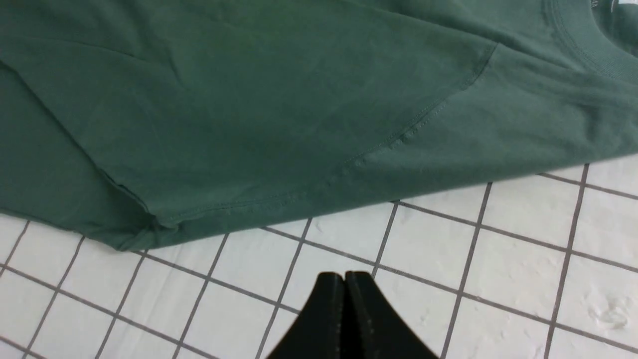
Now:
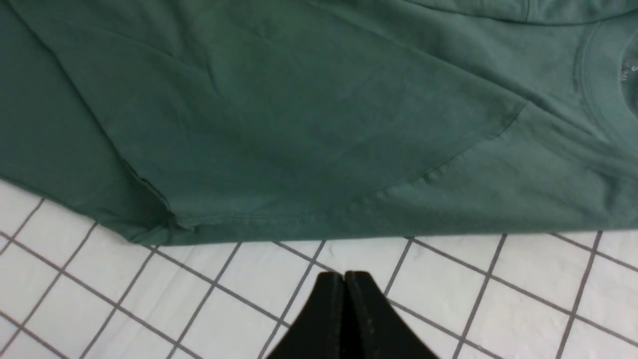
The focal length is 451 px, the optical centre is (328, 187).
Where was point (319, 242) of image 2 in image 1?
[305, 221]
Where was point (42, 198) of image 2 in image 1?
[27, 221]
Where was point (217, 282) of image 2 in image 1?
[210, 276]
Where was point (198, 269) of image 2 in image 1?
[190, 267]
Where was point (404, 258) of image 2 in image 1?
[392, 223]
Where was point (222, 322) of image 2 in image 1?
[220, 314]
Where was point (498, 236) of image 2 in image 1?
[483, 185]
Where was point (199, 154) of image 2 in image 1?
[173, 152]
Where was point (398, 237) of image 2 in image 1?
[383, 202]
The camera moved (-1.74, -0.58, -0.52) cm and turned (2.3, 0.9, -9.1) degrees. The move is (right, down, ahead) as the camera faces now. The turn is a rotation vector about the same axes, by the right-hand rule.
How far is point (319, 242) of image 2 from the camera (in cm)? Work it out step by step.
In image 1: (305, 221)
Lens distortion: small
Without the rotation = (305, 221) rotated by (-2.3, -0.9, 9.1) degrees = (291, 235)
Disparity in x = 291 − 319 = -28 px
Pixels from centre = 291 − 328 = -37 px
Depth = (focal length × move right − pixels from centre × move ahead) ÷ disparity = (451 × (-1.74) − (-37) × (-0.52)) ÷ (-28) = (-784.74 − 19.24) ÷ (-28) = -803.98 ÷ (-28) = 28.7 cm
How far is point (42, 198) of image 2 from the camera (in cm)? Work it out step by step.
In image 1: (27, 221)
Lens distortion: small
Without the rotation = (27, 221) rotated by (-2.3, -0.9, 9.1) degrees = (13, 190)
Disparity in x = 13 − 42 = -29 px
Pixels from centre = 13 − 328 = -315 px
Depth = (focal length × move right − pixels from centre × move ahead) ÷ disparity = (451 × (-1.74) − (-315) × (-0.52)) ÷ (-29) = (-784.74 − 163.8) ÷ (-29) = -948.54 ÷ (-29) = 32.7 cm
